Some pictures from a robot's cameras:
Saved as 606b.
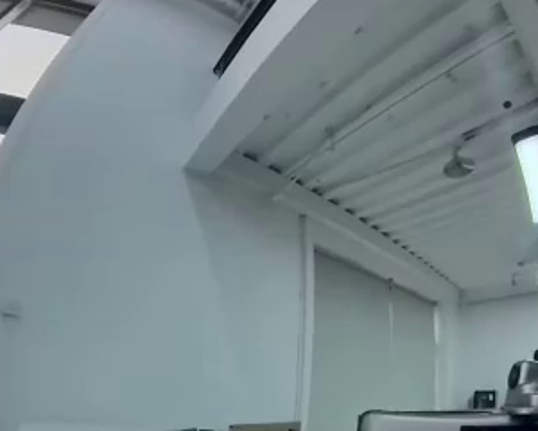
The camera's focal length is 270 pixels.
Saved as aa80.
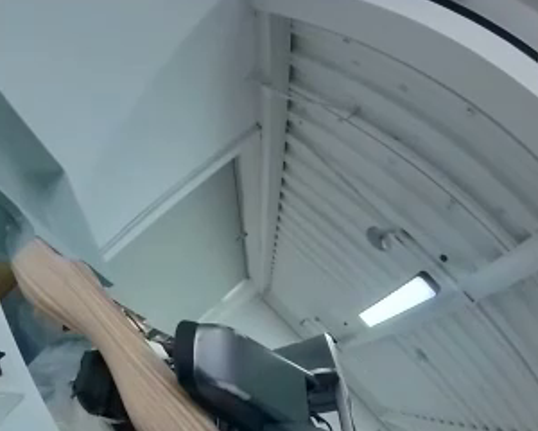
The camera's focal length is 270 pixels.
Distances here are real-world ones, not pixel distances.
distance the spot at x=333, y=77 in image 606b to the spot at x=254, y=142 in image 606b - 0.72 metres
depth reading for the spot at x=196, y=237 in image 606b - 1.71 metres
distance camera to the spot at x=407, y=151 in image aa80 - 1.75 metres
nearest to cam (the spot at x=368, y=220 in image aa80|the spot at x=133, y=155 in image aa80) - the spot at x=133, y=155 in image aa80
